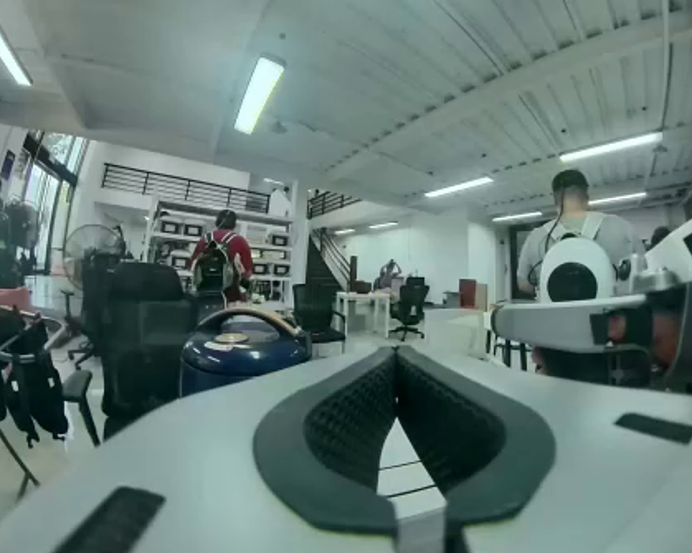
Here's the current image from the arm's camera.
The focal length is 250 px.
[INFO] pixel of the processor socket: no processor socket in view
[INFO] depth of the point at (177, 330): 4 ft
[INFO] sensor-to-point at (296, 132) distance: 10 ft
